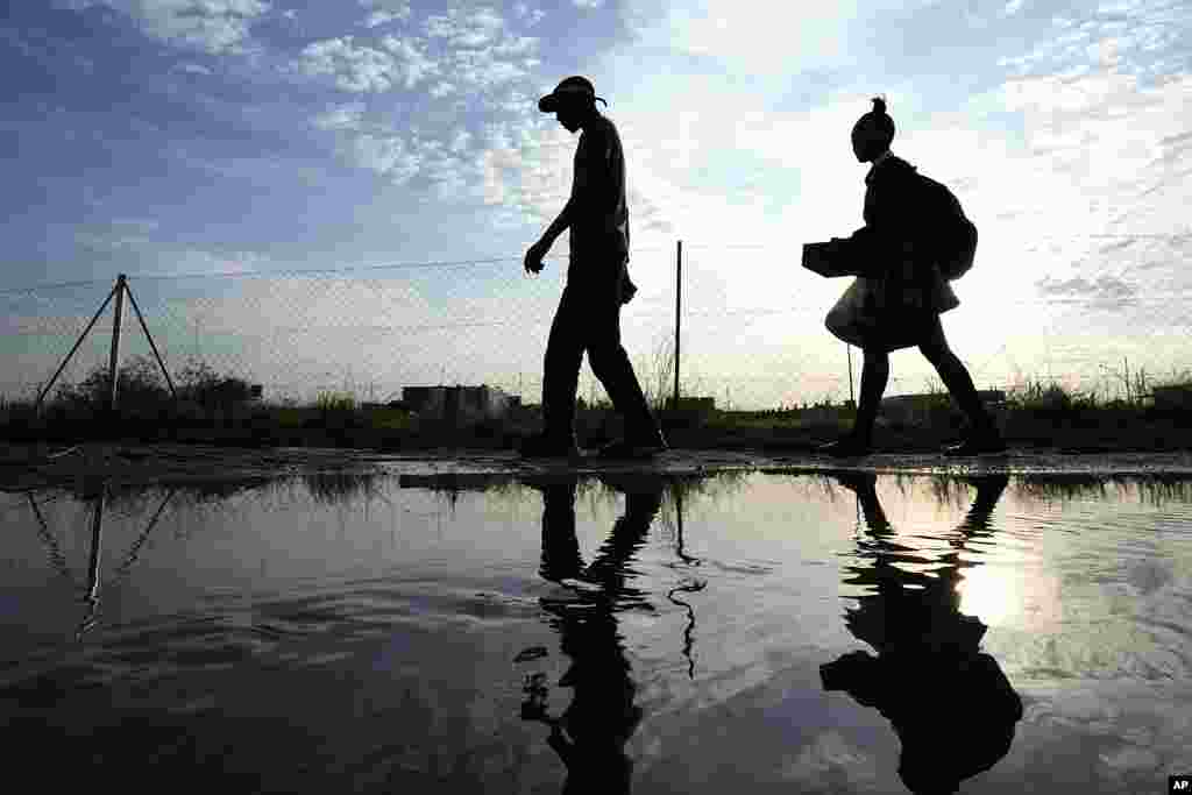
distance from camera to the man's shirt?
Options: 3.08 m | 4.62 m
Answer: 4.62 m
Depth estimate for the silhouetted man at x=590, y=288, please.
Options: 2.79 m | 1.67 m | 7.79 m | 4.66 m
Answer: 4.66 m
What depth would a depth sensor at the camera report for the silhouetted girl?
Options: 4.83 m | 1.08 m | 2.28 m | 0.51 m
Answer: 4.83 m
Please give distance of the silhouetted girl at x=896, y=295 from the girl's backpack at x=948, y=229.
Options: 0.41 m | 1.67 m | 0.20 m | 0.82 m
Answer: 0.41 m
